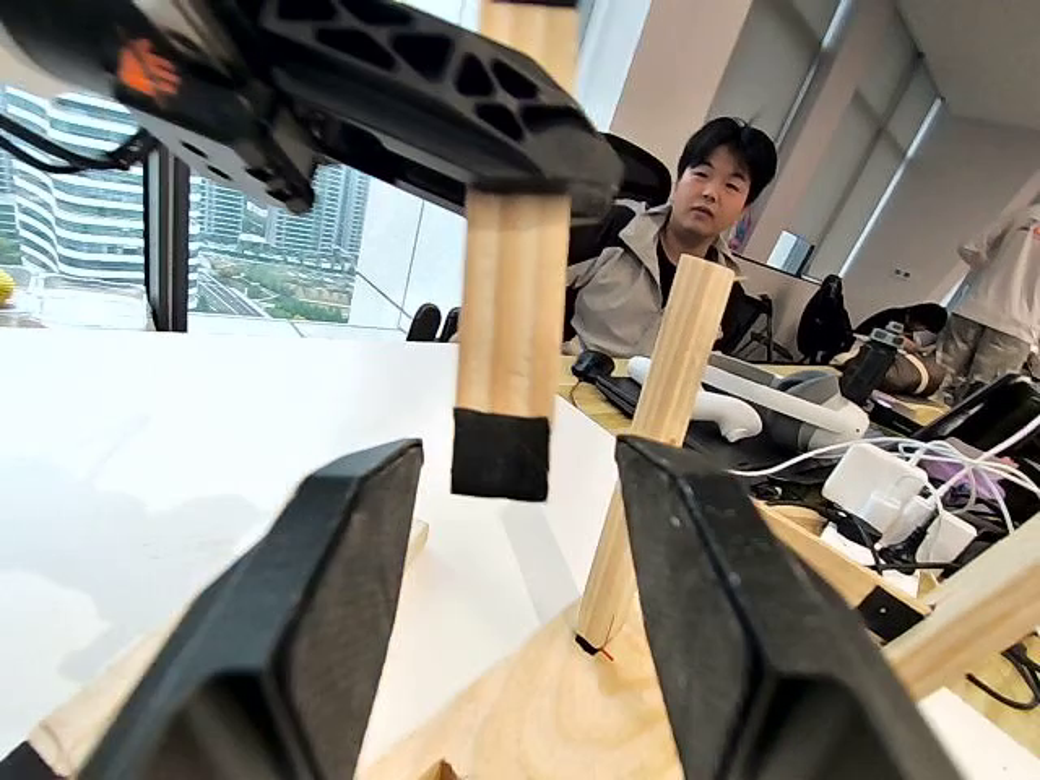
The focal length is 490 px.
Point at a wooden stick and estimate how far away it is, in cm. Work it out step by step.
Pixel: (992, 608)
Endpoints: (953, 577), (1003, 647)
Size in pixels = √((1003 − 953)² + (647 − 577)²) = 86 px
Physical size ≈ 3.1 cm
Distance = focal length × physical size / size in pixels = 490 × 3.1 / 86 = 17.7 cm
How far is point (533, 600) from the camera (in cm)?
32.3
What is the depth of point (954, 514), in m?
0.511
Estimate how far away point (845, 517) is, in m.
0.530
